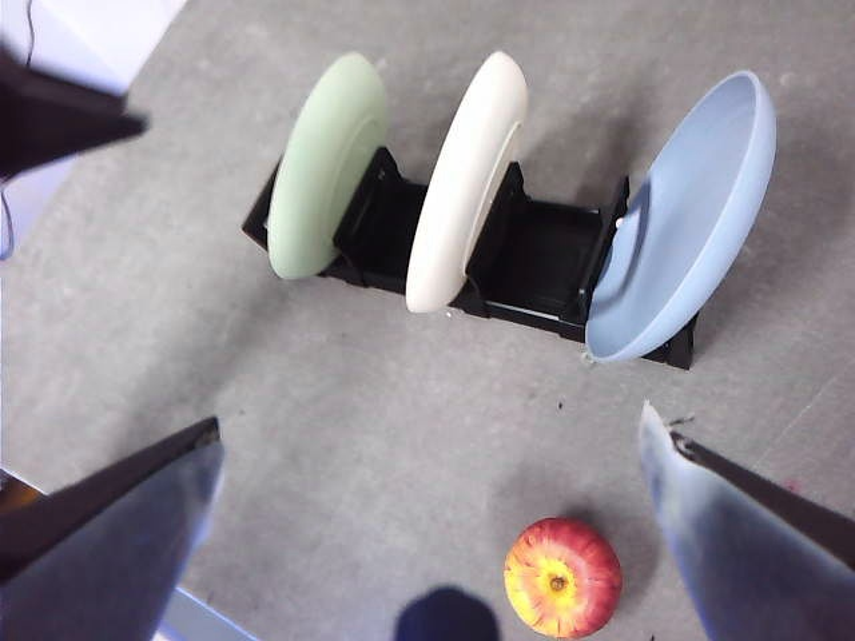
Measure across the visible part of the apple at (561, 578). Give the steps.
Real size ≈ 7.0 cm
Edge pixels: (504, 578), (621, 578)
Size in pixels = 621 - 504 = 117 px
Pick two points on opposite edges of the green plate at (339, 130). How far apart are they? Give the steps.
Real size ≈ 18.7 cm
Edge pixels: (278, 276), (369, 63)
Size in pixels = √((369 - 278)² + (276 - 63)²) = 232 px
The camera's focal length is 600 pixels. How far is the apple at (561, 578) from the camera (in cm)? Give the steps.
Distance from the camera = focal length × real size / size in pixels = 600 × 7.0 / 117 = 35.9 cm
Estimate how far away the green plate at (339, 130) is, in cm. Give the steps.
Distance from the camera = focal length × real size / size in pixels = 600 × 18.7 / 232 = 48.4 cm
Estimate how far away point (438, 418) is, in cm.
49.6
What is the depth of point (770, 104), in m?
0.32
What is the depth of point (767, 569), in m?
0.09
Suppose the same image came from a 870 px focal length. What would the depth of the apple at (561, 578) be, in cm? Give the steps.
Distance from the camera = focal length × real size / size in pixels = 870 × 7.0 / 117 = 52.1 cm
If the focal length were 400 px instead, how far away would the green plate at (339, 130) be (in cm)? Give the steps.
Distance from the camera = focal length × real size / size in pixels = 400 × 18.7 / 232 = 32.2 cm
